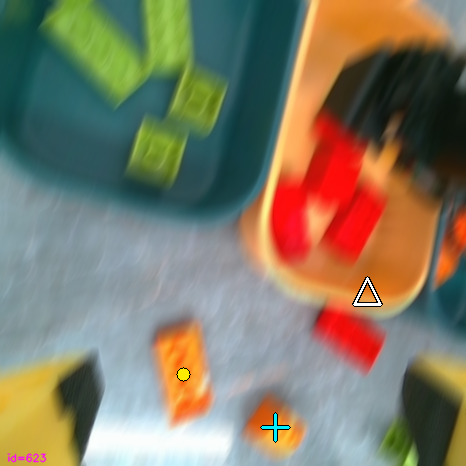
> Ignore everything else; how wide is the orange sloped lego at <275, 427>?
4.2 cm.
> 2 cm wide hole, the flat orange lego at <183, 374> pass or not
No.
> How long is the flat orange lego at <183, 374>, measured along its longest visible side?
6.7 cm.
